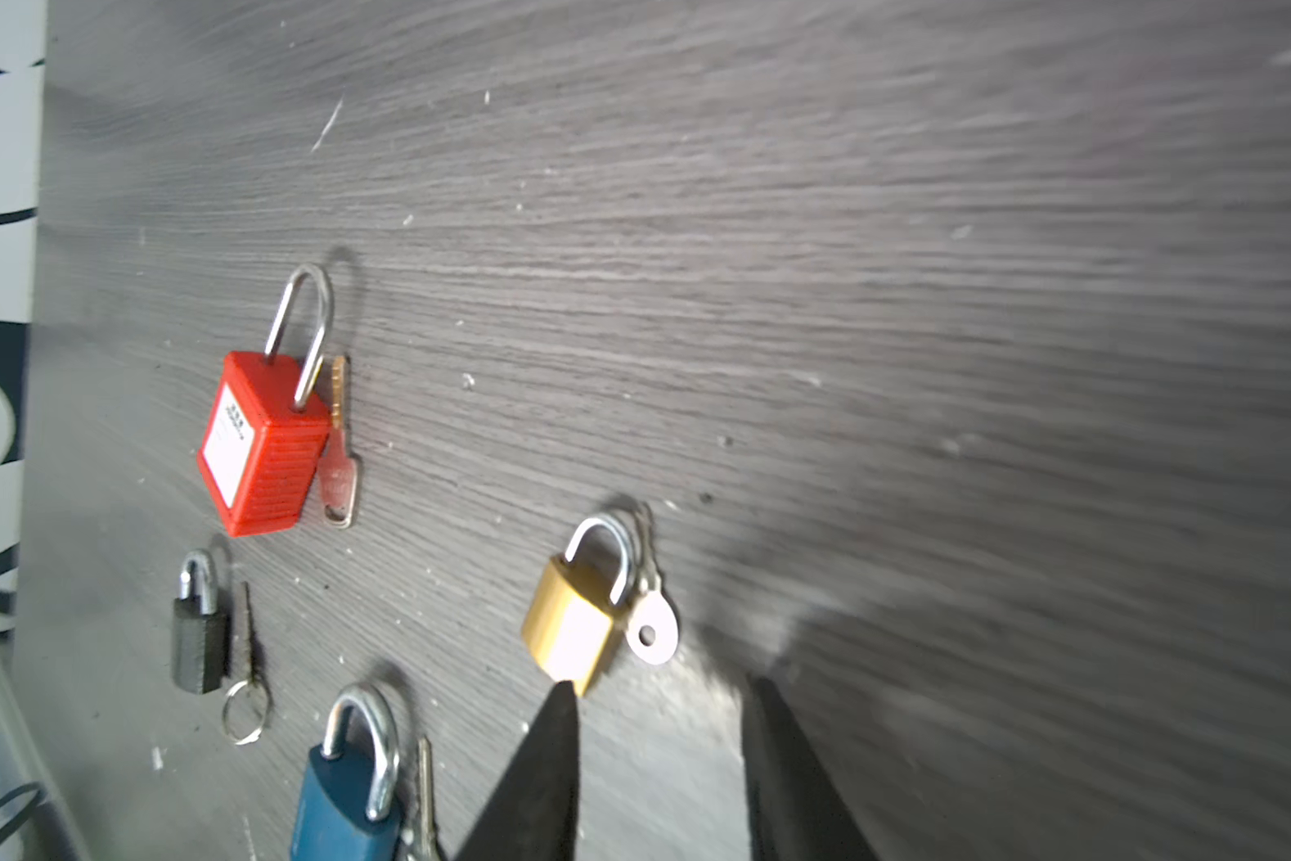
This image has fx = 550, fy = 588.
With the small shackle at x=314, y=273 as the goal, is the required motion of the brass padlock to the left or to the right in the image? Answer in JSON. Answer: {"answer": "left"}
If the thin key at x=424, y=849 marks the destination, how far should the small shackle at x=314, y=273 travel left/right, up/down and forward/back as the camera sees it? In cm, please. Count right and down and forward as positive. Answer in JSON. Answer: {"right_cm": 4.3, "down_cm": 15.4, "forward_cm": -2.0}
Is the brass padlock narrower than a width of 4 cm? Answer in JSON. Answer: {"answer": true}
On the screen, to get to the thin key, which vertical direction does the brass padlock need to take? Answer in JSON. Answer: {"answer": "down"}
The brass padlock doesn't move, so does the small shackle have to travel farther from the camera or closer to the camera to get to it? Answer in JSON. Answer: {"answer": "closer"}
